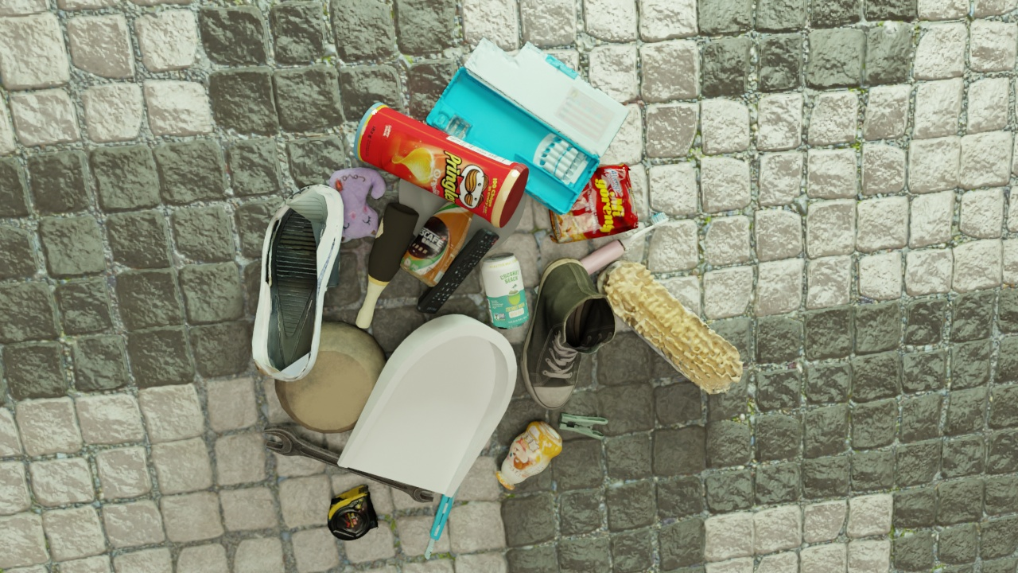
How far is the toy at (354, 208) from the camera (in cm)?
99.7
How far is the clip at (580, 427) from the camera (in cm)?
112.1
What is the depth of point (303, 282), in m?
0.953
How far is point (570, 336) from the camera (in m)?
0.979
